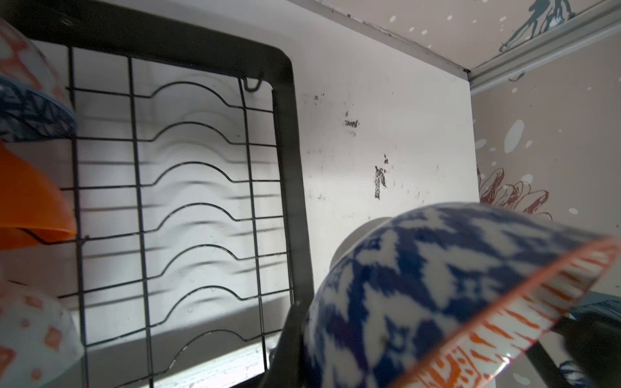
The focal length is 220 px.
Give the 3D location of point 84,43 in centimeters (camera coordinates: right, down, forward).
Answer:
(-16.8, -10.2, 16.3)

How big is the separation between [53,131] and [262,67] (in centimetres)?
16.0

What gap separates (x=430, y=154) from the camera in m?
0.398

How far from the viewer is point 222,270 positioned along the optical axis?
8.56 inches

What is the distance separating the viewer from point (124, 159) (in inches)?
7.18

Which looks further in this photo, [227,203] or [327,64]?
[327,64]

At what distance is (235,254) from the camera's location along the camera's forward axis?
0.224m

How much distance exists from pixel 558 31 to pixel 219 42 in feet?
1.951

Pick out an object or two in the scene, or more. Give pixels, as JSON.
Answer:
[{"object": "orange bowl", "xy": [27, 201]}, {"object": "black wire dish rack", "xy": [285, 141]}]

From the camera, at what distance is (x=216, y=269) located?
0.215 m

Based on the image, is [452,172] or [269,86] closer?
[269,86]

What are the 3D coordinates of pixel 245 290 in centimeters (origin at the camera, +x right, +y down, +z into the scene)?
(-6.6, 9.8, 22.7)

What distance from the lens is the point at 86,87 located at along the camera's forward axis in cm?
16.7

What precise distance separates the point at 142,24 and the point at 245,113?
3.87 inches

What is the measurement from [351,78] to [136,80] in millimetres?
263

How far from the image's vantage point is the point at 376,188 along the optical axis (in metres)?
0.330

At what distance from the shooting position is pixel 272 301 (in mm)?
240

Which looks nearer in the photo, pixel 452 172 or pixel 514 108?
pixel 452 172
